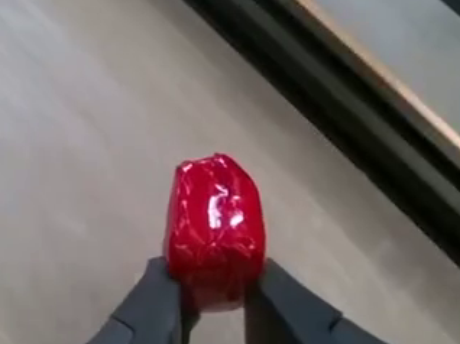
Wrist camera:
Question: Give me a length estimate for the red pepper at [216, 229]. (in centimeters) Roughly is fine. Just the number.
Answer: 3

